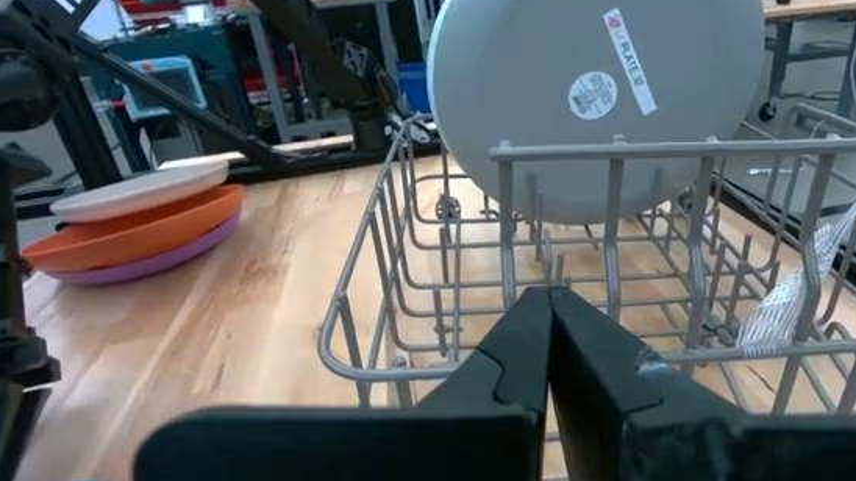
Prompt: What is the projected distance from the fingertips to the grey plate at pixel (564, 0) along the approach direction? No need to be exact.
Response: Still 0.19 m.

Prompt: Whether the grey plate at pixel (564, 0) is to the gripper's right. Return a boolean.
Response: true

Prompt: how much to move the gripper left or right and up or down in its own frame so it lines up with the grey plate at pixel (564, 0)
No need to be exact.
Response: It's 0.02 m right and 0.07 m up.

